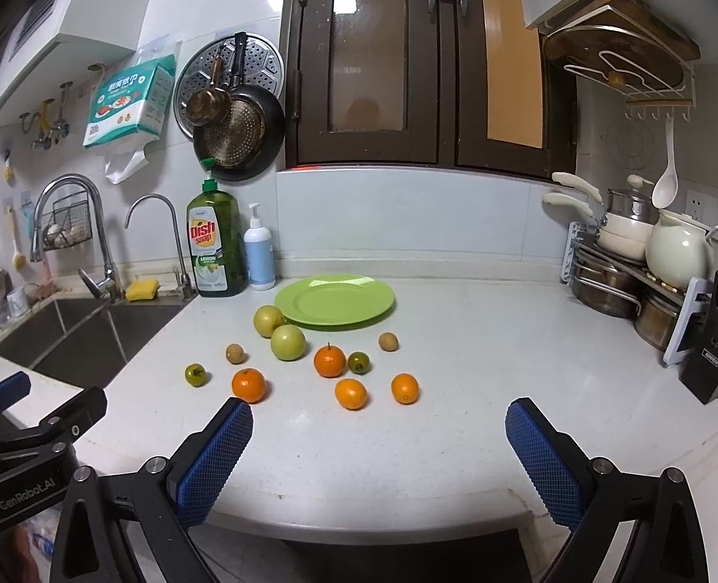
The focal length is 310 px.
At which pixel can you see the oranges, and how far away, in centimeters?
[249,384], 32.3 centimeters

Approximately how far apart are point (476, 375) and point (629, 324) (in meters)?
0.445

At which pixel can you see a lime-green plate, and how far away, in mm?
(335, 304), 570 mm

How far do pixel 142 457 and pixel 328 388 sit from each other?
243mm

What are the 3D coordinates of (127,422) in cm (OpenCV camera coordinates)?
(-29.2, 15.6, 27.7)

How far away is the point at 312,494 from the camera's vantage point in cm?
22.2

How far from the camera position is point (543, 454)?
0.241 ft

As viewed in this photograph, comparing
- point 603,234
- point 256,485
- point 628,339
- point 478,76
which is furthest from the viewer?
point 478,76

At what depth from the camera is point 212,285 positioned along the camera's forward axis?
608 millimetres

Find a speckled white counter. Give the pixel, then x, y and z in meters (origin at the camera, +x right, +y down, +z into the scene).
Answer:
(475, 389), at (0.143, 0.120, 0.348)

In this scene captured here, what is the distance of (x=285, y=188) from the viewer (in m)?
0.654

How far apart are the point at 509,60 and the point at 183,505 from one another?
0.929 m

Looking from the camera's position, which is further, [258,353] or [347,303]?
[347,303]

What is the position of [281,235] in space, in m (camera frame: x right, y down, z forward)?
(-0.181, -0.131, 0.698)

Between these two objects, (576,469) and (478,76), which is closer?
(576,469)

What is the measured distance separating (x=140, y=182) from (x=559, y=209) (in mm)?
1096

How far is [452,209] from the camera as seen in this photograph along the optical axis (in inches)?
25.87

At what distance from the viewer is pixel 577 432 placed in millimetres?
256

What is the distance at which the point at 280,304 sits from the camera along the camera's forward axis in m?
0.542

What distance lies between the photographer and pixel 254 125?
55.4 centimetres
